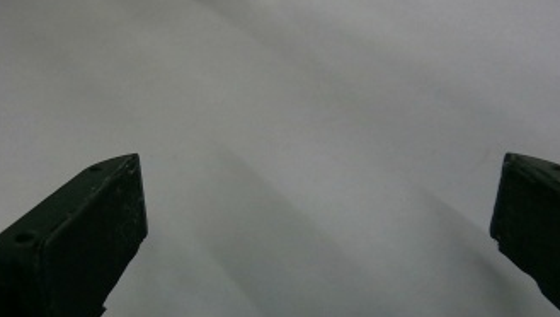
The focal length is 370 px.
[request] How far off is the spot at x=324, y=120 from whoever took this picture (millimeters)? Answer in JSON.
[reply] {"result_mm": 135}
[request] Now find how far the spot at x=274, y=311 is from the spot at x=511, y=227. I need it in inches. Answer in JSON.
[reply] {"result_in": 2.6}
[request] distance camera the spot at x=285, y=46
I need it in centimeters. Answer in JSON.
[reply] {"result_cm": 15.3}
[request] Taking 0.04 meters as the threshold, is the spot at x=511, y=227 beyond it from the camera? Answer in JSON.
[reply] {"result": true}
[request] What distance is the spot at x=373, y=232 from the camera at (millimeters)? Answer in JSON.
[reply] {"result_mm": 115}
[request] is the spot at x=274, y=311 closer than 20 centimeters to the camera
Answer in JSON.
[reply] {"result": true}
